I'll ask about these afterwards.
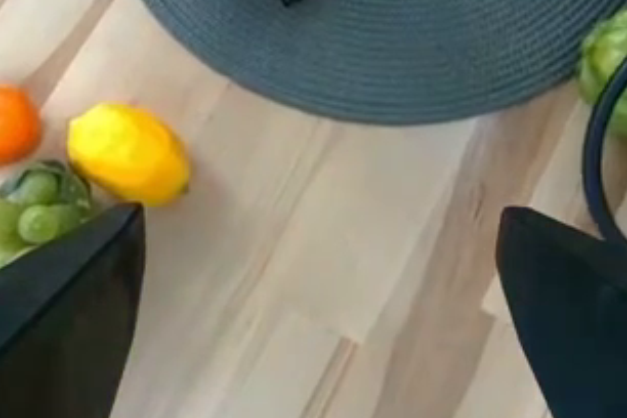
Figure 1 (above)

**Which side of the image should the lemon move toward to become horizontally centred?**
Right

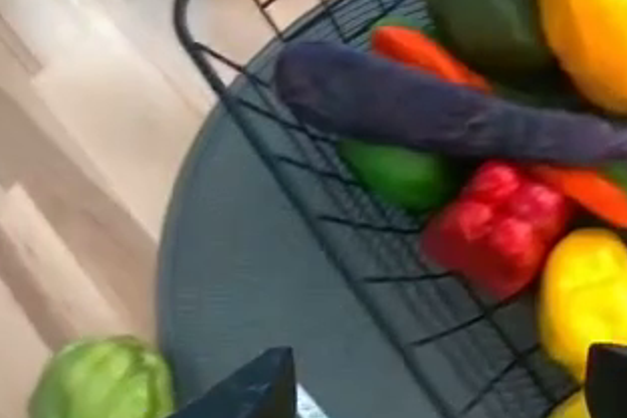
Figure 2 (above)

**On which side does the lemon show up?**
Right

